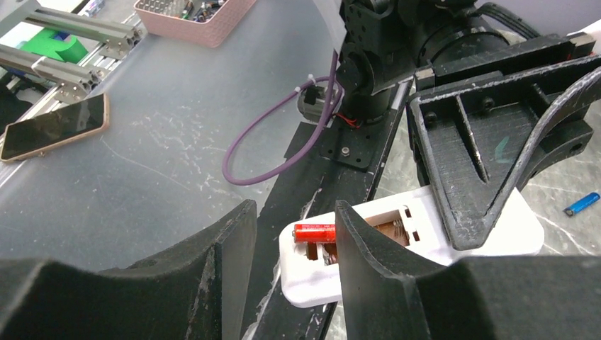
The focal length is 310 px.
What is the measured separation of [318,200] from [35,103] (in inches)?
22.50

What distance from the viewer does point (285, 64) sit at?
52.0cm

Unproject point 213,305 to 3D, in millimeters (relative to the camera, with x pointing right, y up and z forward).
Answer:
(-24, -36, 81)

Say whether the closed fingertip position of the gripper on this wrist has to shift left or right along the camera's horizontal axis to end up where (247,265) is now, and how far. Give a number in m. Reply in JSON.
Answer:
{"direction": "left", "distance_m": 0.018}

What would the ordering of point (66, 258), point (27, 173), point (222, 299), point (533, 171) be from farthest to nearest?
point (27, 173) → point (66, 258) → point (533, 171) → point (222, 299)

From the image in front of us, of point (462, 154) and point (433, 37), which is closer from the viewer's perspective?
point (462, 154)

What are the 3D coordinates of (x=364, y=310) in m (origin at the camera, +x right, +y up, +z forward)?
(0.013, -0.032, 0.069)

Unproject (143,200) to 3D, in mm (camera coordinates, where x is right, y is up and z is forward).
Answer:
(-221, -43, 416)

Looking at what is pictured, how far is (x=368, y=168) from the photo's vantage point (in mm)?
408

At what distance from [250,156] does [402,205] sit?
0.991 ft

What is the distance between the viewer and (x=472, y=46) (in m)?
0.19

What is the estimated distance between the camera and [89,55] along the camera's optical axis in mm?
592

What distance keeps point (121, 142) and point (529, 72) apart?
0.51 metres

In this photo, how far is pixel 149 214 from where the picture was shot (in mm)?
404

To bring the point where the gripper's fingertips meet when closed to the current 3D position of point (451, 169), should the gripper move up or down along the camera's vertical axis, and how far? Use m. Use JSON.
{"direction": "up", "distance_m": 0.018}

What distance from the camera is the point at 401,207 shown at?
164 millimetres

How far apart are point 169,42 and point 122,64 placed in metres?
0.09

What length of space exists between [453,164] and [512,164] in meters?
0.03

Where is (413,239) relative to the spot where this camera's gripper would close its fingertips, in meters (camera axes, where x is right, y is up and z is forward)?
(0.059, -0.017, 0.004)

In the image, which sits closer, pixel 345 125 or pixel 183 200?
pixel 183 200

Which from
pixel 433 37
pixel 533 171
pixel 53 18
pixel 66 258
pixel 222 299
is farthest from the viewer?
pixel 53 18

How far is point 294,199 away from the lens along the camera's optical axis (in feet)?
1.29

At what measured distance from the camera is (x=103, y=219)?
407 millimetres

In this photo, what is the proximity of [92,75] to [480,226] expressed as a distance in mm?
634

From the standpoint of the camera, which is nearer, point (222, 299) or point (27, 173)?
point (222, 299)

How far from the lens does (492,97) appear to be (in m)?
0.16

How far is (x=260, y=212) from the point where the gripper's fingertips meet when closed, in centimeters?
24.9
